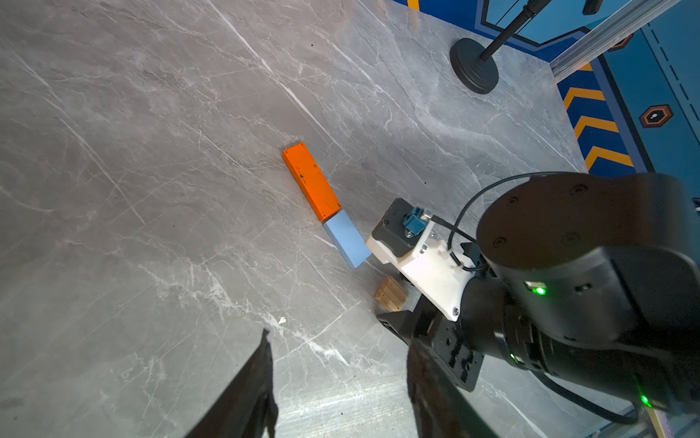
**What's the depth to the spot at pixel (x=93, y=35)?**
In this image, the depth of the spot at pixel (x=93, y=35) is roughly 25.7 centimetres.

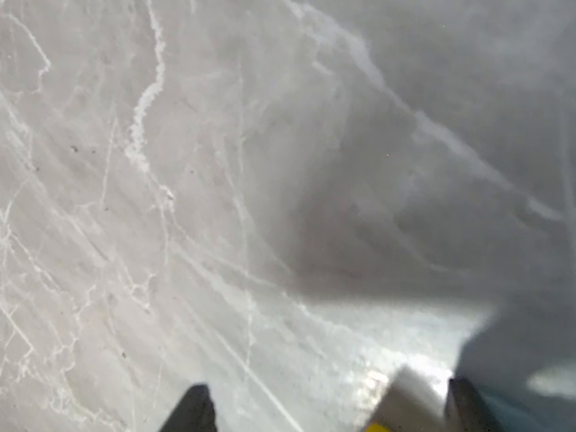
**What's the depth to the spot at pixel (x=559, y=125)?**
In this image, the depth of the spot at pixel (x=559, y=125) is roughly 7.5 centimetres.

